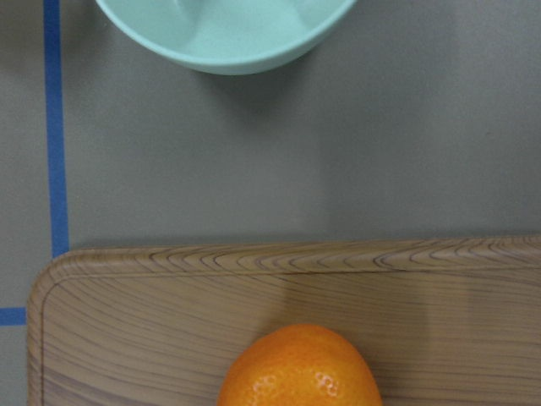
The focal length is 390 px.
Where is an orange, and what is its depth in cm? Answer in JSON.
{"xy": [303, 364], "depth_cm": 15.2}
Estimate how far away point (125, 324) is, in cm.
20.4
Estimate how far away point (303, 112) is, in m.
0.215
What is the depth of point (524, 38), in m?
0.209
